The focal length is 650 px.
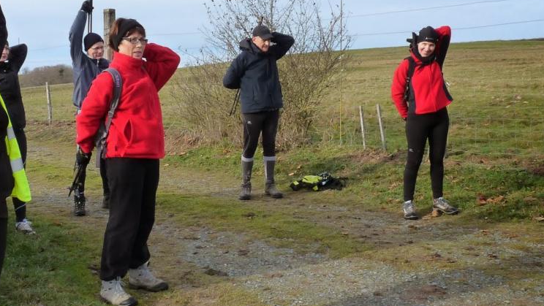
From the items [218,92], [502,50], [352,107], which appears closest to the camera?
[218,92]

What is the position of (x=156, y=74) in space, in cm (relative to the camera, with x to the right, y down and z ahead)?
(-90, -61, 505)

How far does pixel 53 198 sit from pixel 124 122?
508 centimetres

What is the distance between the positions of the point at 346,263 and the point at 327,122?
7.37 metres

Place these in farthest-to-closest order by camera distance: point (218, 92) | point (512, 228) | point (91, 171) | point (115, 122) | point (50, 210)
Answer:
1. point (218, 92)
2. point (91, 171)
3. point (50, 210)
4. point (512, 228)
5. point (115, 122)

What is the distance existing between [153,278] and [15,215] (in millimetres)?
3181

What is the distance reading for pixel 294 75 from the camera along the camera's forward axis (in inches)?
482

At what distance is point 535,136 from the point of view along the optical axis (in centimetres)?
1127

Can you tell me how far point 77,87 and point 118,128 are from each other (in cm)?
331

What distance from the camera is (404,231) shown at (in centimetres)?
660

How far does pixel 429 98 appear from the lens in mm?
7001

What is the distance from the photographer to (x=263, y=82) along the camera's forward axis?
8470 mm

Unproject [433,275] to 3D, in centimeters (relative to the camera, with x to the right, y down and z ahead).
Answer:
(124, 94, 507)

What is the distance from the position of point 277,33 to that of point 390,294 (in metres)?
4.78

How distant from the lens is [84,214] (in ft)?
25.2

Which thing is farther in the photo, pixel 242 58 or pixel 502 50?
pixel 502 50

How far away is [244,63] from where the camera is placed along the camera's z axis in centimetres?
857

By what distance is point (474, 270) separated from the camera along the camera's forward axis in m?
5.16

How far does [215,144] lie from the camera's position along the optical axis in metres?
13.5

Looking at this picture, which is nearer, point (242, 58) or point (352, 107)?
point (242, 58)

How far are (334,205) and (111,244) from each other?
3.93 m

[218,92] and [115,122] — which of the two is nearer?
[115,122]

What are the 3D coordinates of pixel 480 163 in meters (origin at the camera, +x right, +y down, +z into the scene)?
(2.88, 0.14, 9.11)
